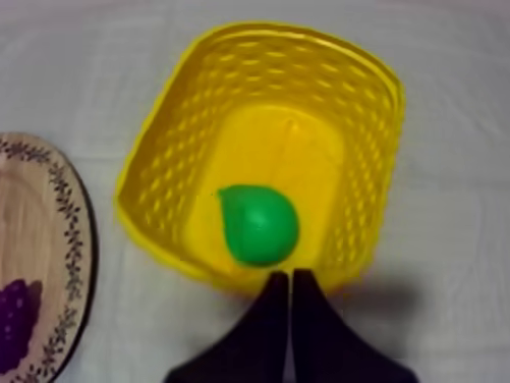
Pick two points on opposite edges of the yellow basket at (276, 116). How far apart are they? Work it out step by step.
Physical size ≈ 17.9 cm
Edge pixels: (144, 126), (387, 190)
Apparent size = sqrt((387 - 144)^2 + (190 - 126)^2) = 251 px
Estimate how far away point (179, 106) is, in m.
0.310
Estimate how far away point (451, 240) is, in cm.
36.2
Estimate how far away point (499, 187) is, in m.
0.386
